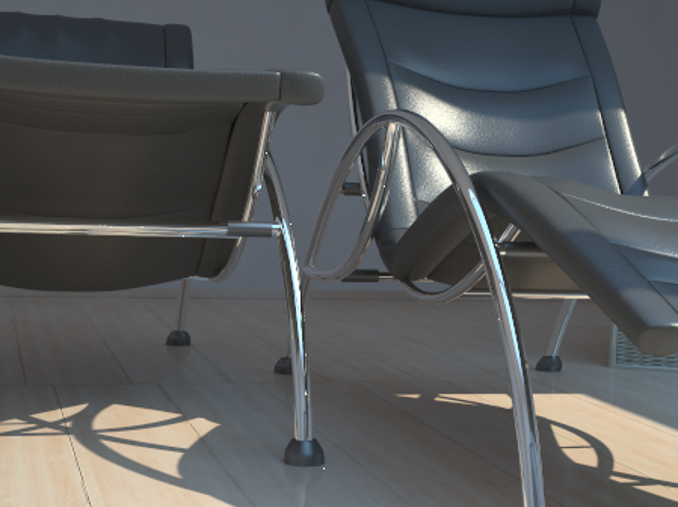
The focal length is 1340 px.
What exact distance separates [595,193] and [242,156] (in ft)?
2.68

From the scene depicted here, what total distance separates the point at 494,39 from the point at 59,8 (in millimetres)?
2646

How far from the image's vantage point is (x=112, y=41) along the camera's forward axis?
3795 mm

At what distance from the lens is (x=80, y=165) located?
266 centimetres

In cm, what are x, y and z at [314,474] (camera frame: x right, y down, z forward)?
(-4, 39, 239)

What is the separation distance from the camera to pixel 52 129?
2.54 meters

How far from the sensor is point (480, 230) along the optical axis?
218cm

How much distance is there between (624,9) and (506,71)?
302cm

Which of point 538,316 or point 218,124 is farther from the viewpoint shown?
point 538,316

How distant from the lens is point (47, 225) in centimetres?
257

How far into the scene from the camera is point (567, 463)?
8.28ft

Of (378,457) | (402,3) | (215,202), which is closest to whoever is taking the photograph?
(378,457)

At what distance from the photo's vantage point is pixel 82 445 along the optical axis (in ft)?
8.50

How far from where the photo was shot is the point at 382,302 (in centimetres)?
578

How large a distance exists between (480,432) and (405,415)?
0.77ft

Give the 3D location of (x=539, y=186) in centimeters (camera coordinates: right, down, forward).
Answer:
(33, -11, 220)

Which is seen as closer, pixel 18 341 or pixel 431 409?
pixel 431 409

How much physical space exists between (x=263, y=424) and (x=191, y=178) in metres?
0.54

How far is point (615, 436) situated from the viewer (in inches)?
111

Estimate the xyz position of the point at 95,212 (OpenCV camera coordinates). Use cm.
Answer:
(-50, -8, 281)

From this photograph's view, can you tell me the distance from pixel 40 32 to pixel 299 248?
7.29 ft

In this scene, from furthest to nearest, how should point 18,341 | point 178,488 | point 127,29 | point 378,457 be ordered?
point 18,341 → point 127,29 → point 378,457 → point 178,488

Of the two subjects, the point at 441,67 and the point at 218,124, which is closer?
the point at 218,124
